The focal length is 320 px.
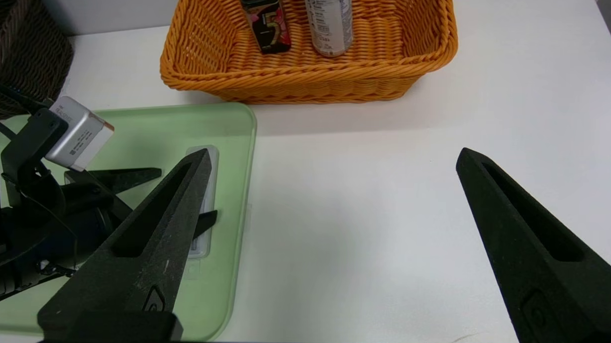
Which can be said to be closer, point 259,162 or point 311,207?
point 311,207

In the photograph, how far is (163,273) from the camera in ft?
0.258

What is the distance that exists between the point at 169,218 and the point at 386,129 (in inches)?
12.14

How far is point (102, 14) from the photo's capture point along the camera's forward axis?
0.488 m

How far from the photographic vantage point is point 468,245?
29.3cm

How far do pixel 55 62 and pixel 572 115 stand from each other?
0.658m

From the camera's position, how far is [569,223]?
0.944 ft

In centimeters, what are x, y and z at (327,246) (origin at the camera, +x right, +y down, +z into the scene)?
(2.1, 7.3, 31.4)

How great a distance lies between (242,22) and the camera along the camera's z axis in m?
0.445

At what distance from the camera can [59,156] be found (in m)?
0.223

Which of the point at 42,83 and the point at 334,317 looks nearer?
the point at 334,317

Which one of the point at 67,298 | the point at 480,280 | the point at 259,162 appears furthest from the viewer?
the point at 259,162

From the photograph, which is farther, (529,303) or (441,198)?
(441,198)

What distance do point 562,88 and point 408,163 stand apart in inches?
7.43

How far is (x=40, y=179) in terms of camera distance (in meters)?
0.230

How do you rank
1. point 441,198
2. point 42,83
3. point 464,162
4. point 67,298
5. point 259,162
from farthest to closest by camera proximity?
point 42,83 → point 259,162 → point 441,198 → point 464,162 → point 67,298

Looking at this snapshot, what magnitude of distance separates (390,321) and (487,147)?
199 mm

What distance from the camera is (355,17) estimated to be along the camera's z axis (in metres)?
0.422

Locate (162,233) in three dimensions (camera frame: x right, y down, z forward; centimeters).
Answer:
(-3.5, 1.5, 7.8)

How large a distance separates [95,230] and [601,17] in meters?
0.576

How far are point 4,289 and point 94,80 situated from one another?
0.352m

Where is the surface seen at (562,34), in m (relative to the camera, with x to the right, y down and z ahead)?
(0.302, -0.161, 0.377)

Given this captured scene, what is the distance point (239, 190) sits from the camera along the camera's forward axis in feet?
1.159
